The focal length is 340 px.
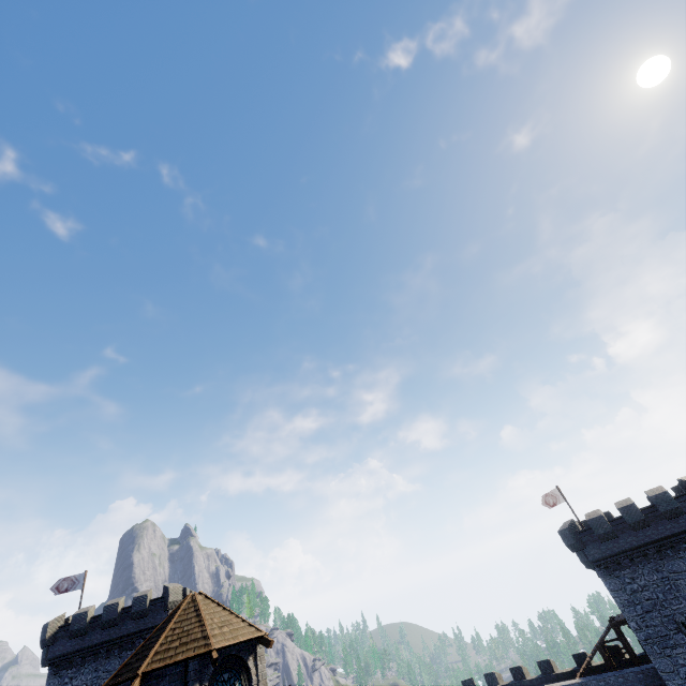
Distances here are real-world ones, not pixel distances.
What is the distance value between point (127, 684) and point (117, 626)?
2737 cm

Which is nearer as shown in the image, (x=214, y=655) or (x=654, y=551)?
(x=214, y=655)

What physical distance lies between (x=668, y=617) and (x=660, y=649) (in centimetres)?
224

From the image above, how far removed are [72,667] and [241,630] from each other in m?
30.5

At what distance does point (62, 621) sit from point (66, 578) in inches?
165

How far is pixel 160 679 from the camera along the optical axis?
1209 cm

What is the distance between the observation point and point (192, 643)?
12.9 metres

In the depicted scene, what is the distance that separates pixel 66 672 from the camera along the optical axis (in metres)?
30.0

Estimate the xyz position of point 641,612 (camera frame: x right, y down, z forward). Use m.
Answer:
(23.09, 20.85, 26.53)

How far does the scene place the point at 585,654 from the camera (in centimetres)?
3259

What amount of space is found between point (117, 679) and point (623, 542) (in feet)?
116

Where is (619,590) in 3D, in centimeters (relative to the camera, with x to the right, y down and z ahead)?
(2229, 1995, 2770)

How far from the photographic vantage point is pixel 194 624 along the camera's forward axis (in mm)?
13836

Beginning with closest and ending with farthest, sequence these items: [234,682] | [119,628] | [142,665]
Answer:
[142,665], [234,682], [119,628]

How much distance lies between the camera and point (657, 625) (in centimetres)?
2580

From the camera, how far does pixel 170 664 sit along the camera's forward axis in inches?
479

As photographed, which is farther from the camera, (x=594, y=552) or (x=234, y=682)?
(x=594, y=552)

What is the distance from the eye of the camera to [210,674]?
41.4ft

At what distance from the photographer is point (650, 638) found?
25.8m

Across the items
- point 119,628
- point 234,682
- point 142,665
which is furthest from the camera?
point 119,628

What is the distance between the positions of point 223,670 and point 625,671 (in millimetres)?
34599

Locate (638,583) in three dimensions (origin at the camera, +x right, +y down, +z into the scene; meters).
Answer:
(23.39, 19.06, 27.17)

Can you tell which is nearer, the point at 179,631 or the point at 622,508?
the point at 179,631
